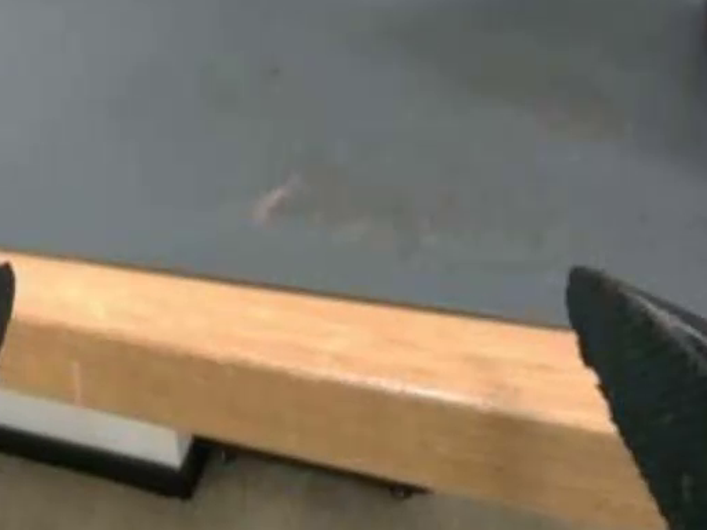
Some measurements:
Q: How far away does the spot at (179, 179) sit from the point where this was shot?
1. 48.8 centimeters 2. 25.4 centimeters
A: 2
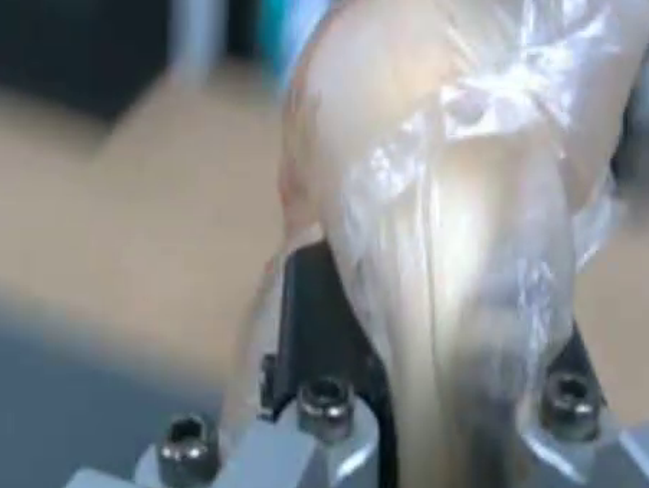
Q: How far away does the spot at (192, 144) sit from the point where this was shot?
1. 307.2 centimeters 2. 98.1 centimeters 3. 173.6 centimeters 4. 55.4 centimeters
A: 4
